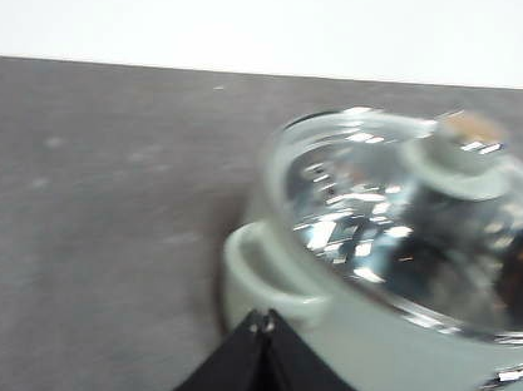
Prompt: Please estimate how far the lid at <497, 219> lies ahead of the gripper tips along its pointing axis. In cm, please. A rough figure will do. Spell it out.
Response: thirty-one centimetres

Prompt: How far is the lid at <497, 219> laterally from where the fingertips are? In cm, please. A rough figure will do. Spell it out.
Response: eighteen centimetres right

